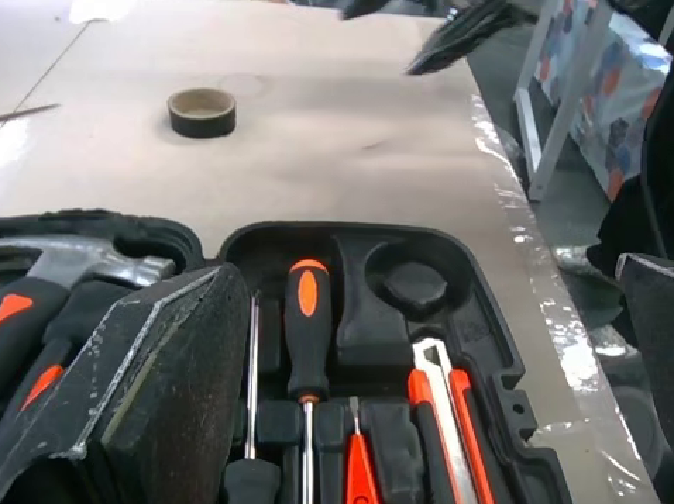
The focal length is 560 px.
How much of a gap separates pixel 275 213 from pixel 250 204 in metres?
0.02

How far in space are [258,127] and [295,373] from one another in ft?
0.81

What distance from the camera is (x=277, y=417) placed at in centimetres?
22.6

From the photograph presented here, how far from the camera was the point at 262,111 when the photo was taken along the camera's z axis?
455 millimetres

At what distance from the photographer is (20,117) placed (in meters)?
0.42

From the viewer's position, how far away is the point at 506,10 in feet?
1.06

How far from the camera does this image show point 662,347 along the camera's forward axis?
0.274 feet

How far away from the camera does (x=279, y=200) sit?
14.54 inches

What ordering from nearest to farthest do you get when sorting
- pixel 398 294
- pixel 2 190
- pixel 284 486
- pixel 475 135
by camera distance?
pixel 284 486 < pixel 398 294 < pixel 2 190 < pixel 475 135

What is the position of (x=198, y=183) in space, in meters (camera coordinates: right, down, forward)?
(-0.090, -0.045, 0.374)

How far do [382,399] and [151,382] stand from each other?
0.19 meters

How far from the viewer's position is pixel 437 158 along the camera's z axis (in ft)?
1.39

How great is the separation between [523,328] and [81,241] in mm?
236

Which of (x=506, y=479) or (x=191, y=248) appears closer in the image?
(x=506, y=479)

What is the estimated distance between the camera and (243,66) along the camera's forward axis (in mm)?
514

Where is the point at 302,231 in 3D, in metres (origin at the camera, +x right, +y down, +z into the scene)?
(-0.018, -0.011, 0.306)

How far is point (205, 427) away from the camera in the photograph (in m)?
0.08

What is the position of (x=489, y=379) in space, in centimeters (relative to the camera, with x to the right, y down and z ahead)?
(6.8, 5.7, 24.4)

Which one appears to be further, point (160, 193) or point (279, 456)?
point (160, 193)

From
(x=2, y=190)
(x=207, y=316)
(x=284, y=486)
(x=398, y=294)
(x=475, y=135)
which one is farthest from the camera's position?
(x=475, y=135)

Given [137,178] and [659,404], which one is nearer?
[659,404]

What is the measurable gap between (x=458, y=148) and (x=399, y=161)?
0.06 meters

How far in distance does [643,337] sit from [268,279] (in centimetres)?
22.0
